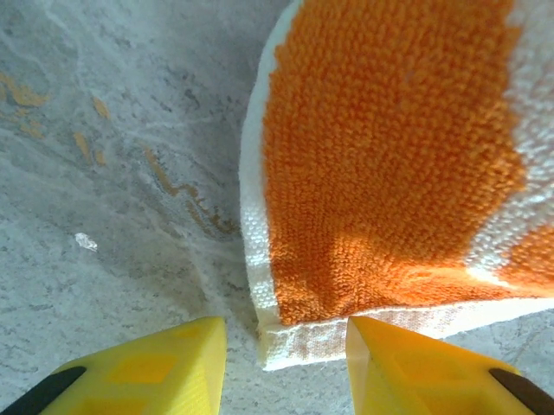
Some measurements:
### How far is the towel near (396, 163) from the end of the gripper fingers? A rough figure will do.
5 cm

